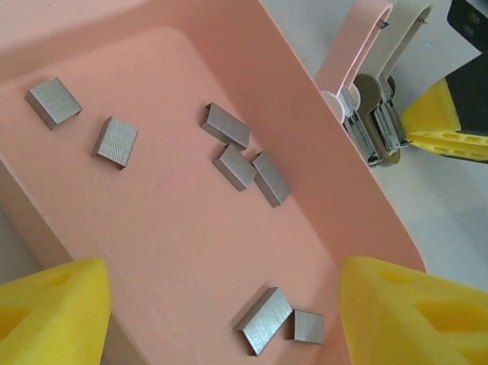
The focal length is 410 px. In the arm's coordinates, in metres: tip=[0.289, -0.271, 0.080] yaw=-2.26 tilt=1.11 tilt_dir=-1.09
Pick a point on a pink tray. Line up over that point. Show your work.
Pink tray: pixel (153, 43)
Where the gripper would land: (107, 305)
Gap right in the image ≈ 0.005 m
Gap up in the image ≈ 0.113 m
Image right, in the arm's axes = (cos(yaw), sin(yaw)) = (cos(-2.26), sin(-2.26)) = (-0.636, -0.772)
Image up, in the arm's axes = (-sin(yaw), cos(yaw)) = (0.772, -0.636)
Move = gap right * image right + gap up * image up = 0.005 * (-0.636, -0.772) + 0.113 * (0.772, -0.636) = (0.084, -0.076) m
Target = tip + move = (0.289, -0.271) + (0.084, -0.076) = (0.373, -0.347) m
Length of the move = sqrt(0.084^2 + (-0.076)^2) = 0.113 m
Lined up already (within 0.02 m)? 0.113 >= 0.02, so no
